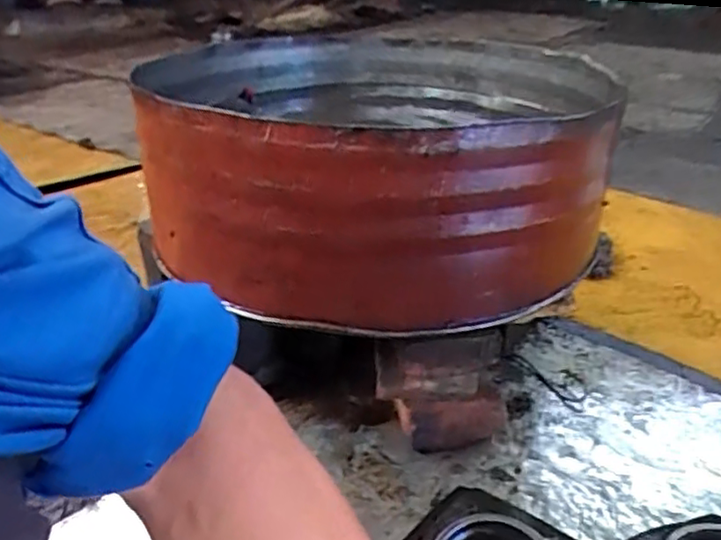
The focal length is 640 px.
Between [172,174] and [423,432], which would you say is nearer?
[172,174]

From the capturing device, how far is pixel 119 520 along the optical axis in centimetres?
65.0

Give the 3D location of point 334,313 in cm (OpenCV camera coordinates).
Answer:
(-2.4, 4.0, 58.4)

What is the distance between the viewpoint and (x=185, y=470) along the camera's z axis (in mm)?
294

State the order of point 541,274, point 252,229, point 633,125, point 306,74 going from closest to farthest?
point 252,229 < point 541,274 < point 306,74 < point 633,125

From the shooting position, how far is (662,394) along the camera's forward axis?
79.6 cm

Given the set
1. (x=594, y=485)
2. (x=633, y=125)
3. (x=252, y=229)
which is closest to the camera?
(x=252, y=229)

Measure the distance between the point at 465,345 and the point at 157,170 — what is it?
35.0 cm

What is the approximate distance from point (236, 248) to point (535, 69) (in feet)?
1.24

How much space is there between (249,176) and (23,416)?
1.138 ft

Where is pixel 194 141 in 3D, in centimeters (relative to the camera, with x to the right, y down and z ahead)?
(-14.2, -11.1, 55.4)

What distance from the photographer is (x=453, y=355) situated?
659 millimetres

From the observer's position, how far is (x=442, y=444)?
710 mm

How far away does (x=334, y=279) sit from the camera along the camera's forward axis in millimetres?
574

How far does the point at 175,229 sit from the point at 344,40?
315 mm

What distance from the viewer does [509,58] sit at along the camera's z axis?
26.56 inches

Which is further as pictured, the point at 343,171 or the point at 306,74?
the point at 306,74

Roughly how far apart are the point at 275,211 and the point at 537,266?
256 mm

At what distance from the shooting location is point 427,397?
69.5cm

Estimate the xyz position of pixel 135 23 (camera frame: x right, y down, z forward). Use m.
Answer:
(-0.783, -0.858, 2.247)

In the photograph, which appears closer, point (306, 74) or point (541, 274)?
point (541, 274)

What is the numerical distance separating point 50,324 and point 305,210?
0.32 metres

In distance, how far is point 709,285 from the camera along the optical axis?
1.03 m
